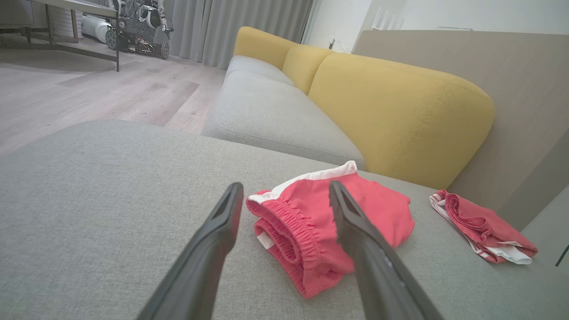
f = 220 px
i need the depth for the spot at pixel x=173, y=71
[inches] 92.8 in
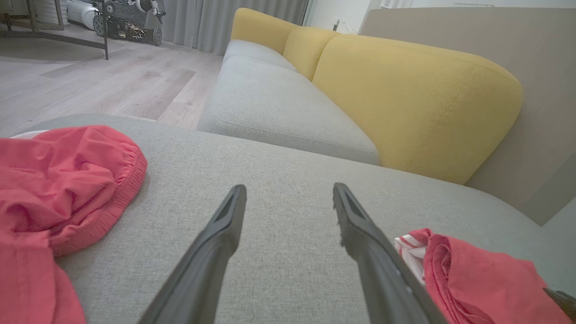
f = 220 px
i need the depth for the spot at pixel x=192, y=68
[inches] 84.6 in
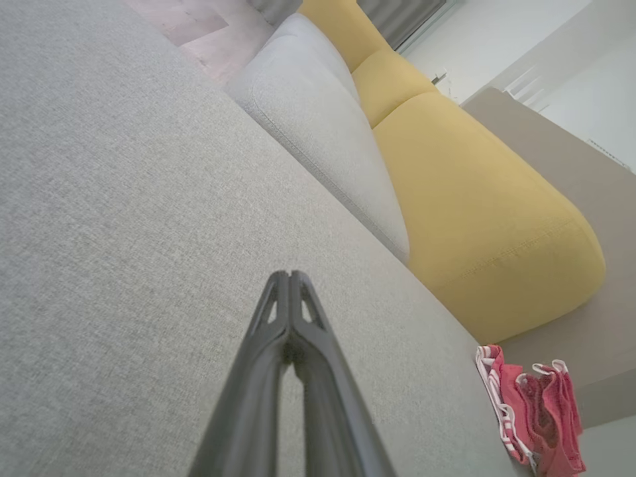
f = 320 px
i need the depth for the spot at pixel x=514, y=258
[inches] 28.9 in
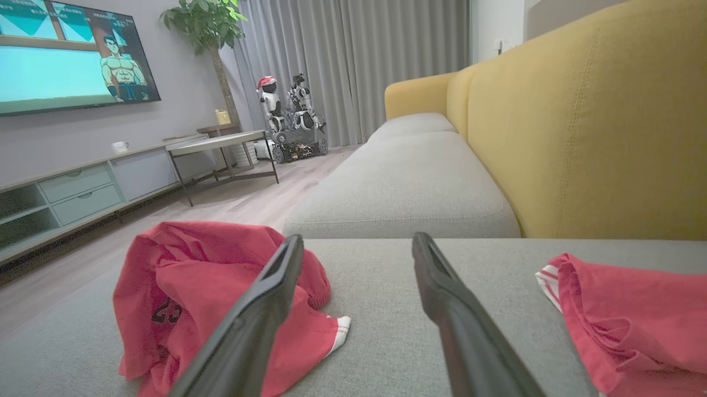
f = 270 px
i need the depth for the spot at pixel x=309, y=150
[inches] 132.7 in
